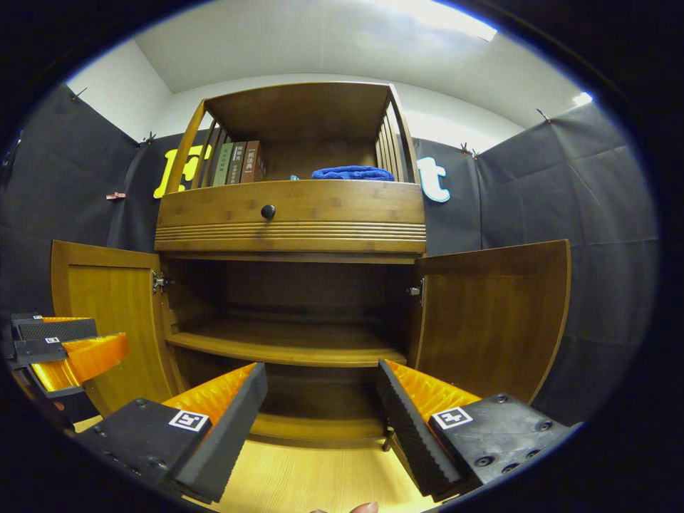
1. From this vantage point, how far off is the folded blue cloth at (353, 172)?
48.9 cm.
2. From this vantage point, how far off is the wooden shoe cabinet at (289, 220)?
38.1 cm.
3. From this vantage point, how far off is point (323, 162)?
76.0 cm.
4. From this vantage point, how far off is point (327, 407)?
53.0 cm.
5. From this vantage point, how far off is point (224, 285)?
68.9 cm.
6. From this vantage point, how far off is point (333, 289)?
73.1 cm.
7. Is the gap between the camera and point (467, 243) smaller than 50 cm?
No
8. Checking: how far is point (278, 359) from my camera right now?
That's 37.4 cm.
